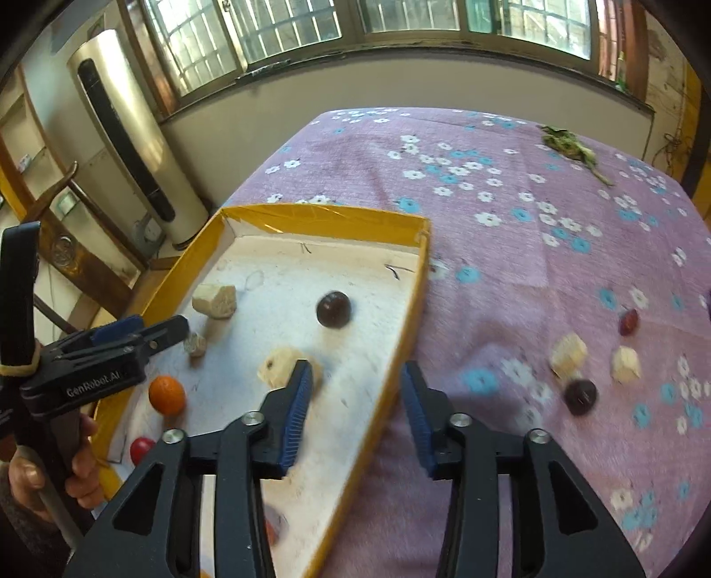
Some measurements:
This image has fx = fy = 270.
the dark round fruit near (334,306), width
It's about 0.025 m across.
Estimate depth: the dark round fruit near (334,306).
Its depth is about 0.192 m.
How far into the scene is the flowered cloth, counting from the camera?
0.204 m, roughly.
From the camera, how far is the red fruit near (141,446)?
The depth is 0.143 m.
